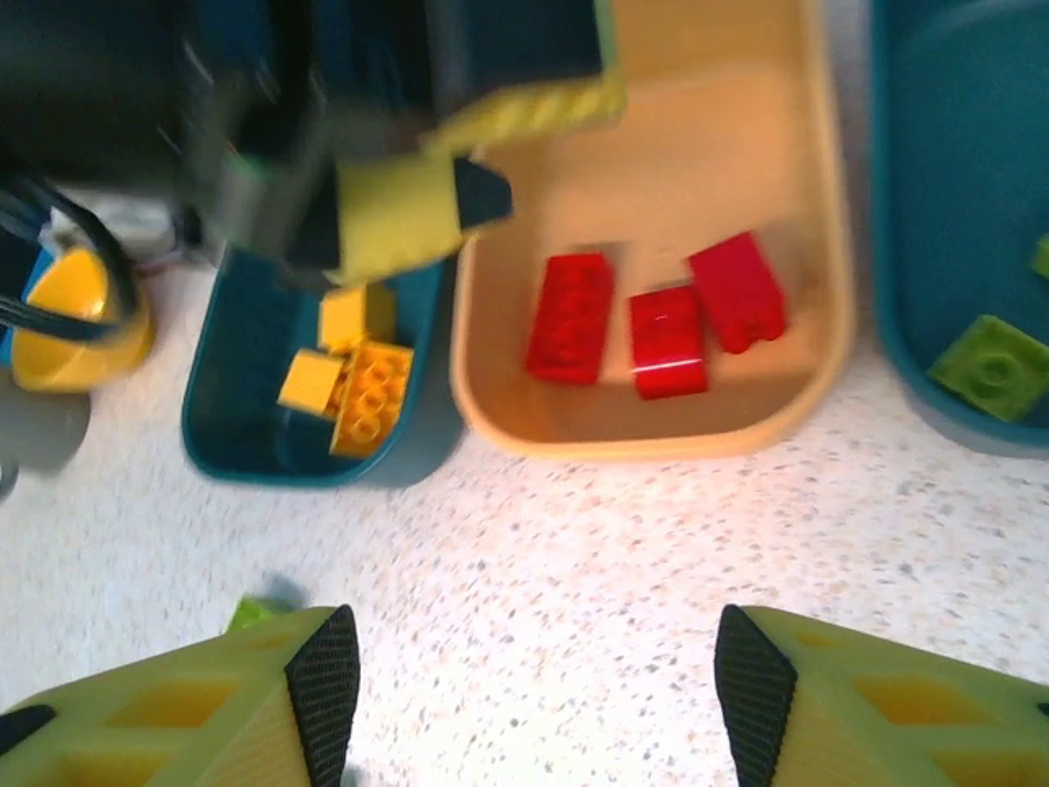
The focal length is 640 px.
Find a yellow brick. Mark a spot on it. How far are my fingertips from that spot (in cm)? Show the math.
Where the fingertips would meet: pixel (536, 638), depth: about 9.3 cm
Yellow brick: pixel (354, 315), depth: about 37.2 cm
Forward = object depth - fingertip depth = 37.2 - 9.3 = 27.9 cm
Right of the fingertips: about -10.1 cm
Down from the fingertips: about -8.4 cm
Total distance = sqrt(forward^2 + right^2 + down^2) = sqrt(27.9^2 + (-10.1)^2 + (-8.4)^2) = 30.8 cm
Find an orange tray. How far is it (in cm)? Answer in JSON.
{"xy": [723, 148], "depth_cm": 33.8}
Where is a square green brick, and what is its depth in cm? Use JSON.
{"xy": [995, 368], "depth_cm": 23.9}
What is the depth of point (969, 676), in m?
0.067
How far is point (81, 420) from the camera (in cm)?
50.9
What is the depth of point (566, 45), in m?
0.120
